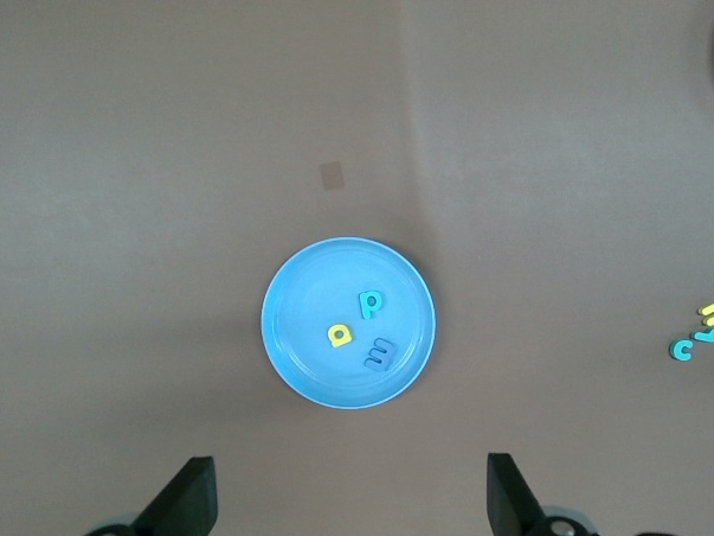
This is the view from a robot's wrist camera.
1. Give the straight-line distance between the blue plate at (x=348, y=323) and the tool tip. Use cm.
37.8 centimeters
